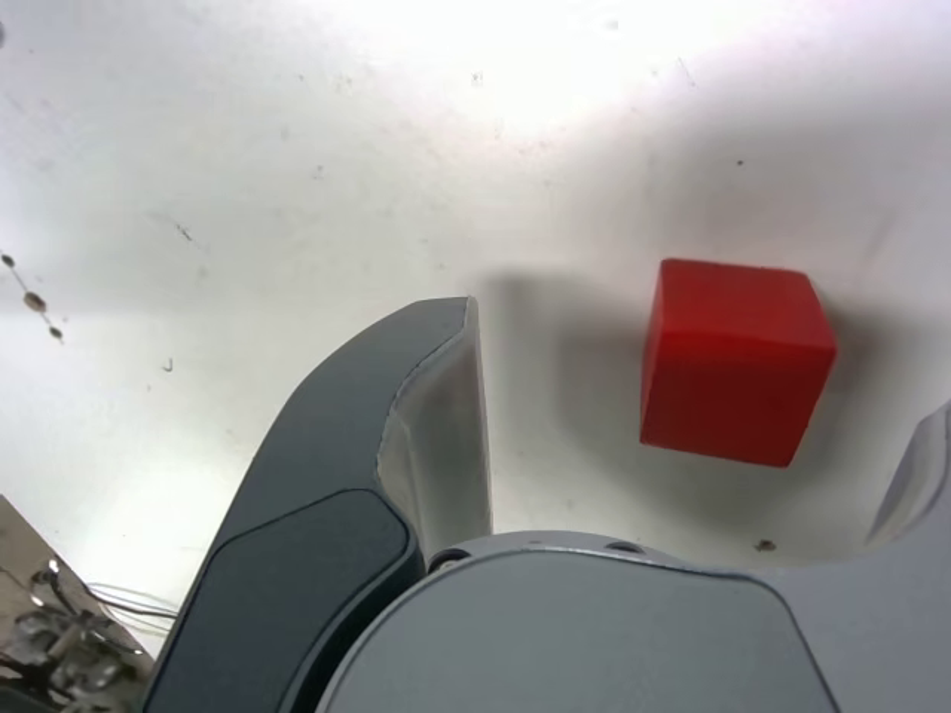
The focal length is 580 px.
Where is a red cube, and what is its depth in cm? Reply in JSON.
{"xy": [737, 361], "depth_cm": 14.2}
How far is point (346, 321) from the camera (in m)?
0.219
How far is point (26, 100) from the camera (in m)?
0.200
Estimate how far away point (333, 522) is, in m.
0.072
